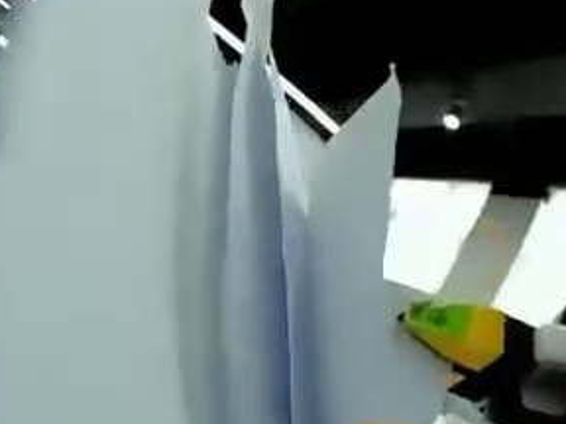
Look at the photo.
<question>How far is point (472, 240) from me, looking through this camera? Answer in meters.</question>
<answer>About 3.43 metres</answer>
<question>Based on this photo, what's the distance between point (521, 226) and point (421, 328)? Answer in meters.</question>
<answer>About 3.47 metres</answer>
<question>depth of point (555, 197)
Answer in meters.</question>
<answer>About 2.94 metres</answer>
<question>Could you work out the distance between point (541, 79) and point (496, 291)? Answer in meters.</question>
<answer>About 1.64 metres</answer>
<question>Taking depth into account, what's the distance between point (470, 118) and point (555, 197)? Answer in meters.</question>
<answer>About 0.99 metres</answer>
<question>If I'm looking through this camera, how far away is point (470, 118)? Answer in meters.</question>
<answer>About 3.17 metres</answer>
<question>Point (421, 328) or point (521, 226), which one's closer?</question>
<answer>Point (421, 328)</answer>
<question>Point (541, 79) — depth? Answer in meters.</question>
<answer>About 2.29 metres</answer>
